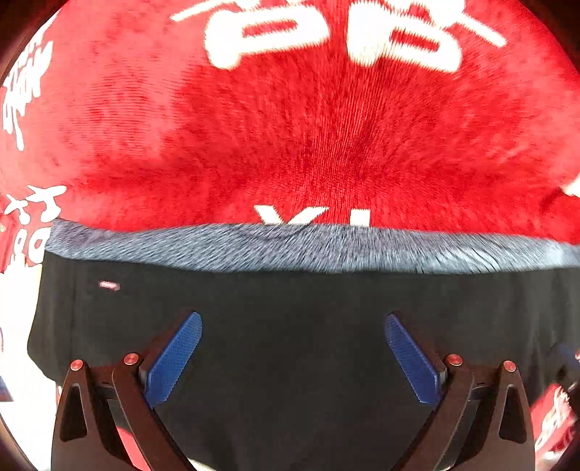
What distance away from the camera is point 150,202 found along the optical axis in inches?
7.69

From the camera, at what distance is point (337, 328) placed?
0.13 meters

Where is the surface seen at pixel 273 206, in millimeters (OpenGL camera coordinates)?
(-15, 32, -188)

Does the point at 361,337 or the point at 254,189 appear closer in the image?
the point at 361,337

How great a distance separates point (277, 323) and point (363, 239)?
8.3 cm

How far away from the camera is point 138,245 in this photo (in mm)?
153

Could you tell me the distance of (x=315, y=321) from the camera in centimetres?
13.3

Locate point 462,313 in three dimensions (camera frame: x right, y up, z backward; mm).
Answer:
(128, -51, -126)

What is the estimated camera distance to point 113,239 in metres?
0.15

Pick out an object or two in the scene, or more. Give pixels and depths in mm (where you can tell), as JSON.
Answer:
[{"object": "red plush cloth", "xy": [290, 126]}, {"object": "grey-blue ribbed waistband", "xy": [308, 248], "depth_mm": 154}]

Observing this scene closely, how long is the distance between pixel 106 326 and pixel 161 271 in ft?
0.25

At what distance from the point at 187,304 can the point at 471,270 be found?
222mm

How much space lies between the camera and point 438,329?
124mm

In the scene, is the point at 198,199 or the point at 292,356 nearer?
the point at 292,356

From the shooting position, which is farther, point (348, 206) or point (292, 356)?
point (348, 206)

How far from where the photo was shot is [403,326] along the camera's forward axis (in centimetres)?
8.9

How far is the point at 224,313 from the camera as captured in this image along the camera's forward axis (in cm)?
13.8

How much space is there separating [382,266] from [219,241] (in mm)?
115
